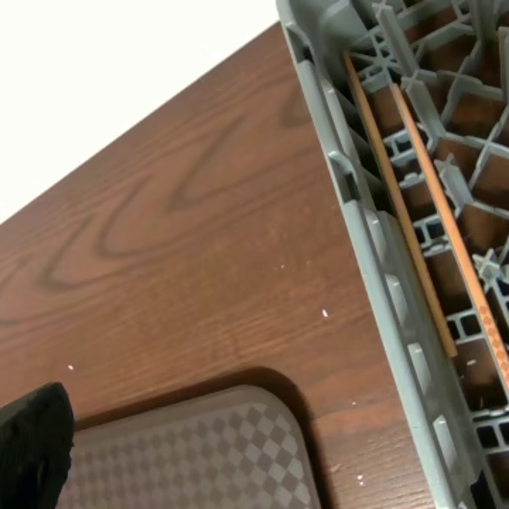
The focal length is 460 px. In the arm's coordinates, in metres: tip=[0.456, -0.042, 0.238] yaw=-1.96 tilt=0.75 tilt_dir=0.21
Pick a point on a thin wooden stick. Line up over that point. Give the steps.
Thin wooden stick: at (440, 324)
Spot straight below the gripper: (443, 364)
Gap right in the picture ≈ -0.004 m
Gap up in the picture ≈ 0.024 m
Picture right, in the arm's axes = (cos(yaw), sin(yaw)) = (cos(-1.96), sin(-1.96)) = (-0.379, -0.925)
Picture up, in the arm's axes = (-sin(yaw), cos(yaw)) = (0.925, -0.379)
Move = gap right × picture right + gap up × picture up = -0.004 × (-0.379, -0.925) + 0.024 × (0.925, -0.379) = (0.024, -0.005) m
New position = tip + move = (0.456, -0.042) + (0.024, -0.005) = (0.480, -0.047) m
Length of the move = √(0.024² + (-0.005)²) = 0.025 m
Lined up to begin with (within 0.02 m)? 0.025 ≥ 0.02, so no
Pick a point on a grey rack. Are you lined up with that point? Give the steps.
Grey rack: at (463, 424)
Spot straight below the gripper: (443, 364)
Gap right in the picture ≈ 0.008 m
Gap up in the picture ≈ -0.035 m
Picture right, in the arm's axes = (cos(yaw), sin(yaw)) = (cos(-1.96), sin(-1.96)) = (-0.379, -0.925)
Picture up, in the arm's axes = (-sin(yaw), cos(yaw)) = (0.925, -0.379)
Move = gap right × picture right + gap up × picture up = 0.008 × (-0.379, -0.925) + (-0.035) × (0.925, -0.379) = (-0.035, 0.006) m
New position = tip + move = (0.456, -0.042) + (-0.035, 0.006) = (0.421, -0.036) m
Length of the move = √((-0.035)² + 0.006²) = 0.036 m
Lined up (within 0.02 m)? 0.036 ≥ 0.02, so no
